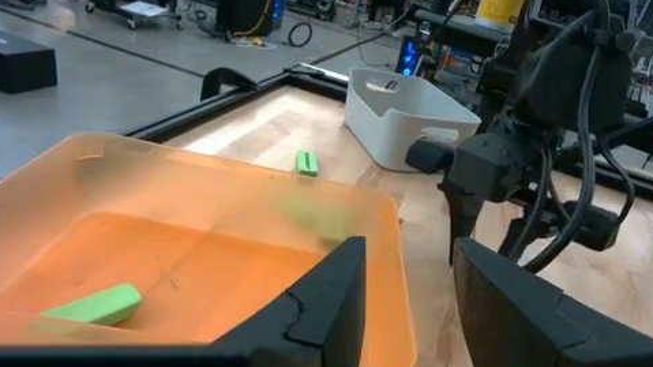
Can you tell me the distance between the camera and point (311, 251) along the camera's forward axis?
38.5 centimetres

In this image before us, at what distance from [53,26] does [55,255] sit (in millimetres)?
3008

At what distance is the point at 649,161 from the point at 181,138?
76.2 centimetres

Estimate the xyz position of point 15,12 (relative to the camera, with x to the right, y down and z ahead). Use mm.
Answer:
(-1883, -1040, 2855)

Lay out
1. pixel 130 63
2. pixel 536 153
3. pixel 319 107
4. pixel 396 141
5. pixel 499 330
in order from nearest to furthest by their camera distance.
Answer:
1. pixel 499 330
2. pixel 536 153
3. pixel 396 141
4. pixel 319 107
5. pixel 130 63

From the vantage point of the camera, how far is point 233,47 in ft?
10.37

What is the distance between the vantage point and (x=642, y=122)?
62.8 centimetres

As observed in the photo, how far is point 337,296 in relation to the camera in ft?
0.24

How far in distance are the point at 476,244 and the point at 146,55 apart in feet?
9.60

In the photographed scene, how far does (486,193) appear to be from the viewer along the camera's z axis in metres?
0.29

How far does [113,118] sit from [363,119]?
1763 millimetres

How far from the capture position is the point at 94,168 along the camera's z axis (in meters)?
0.37

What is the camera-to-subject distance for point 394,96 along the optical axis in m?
0.66

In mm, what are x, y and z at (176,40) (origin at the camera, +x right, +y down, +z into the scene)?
(-997, -962, 3054)

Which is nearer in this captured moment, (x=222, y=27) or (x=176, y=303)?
(x=176, y=303)

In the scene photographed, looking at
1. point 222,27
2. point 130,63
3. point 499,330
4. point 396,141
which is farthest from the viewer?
point 222,27

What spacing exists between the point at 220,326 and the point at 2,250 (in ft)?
0.48

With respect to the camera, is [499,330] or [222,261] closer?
[499,330]

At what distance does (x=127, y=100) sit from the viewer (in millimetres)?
2191

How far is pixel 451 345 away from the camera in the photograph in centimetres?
30.7

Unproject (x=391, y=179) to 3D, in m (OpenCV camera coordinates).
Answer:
(0.078, -0.005, 0.515)

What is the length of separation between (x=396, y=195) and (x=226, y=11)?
10.774ft

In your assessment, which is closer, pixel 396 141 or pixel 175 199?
pixel 175 199
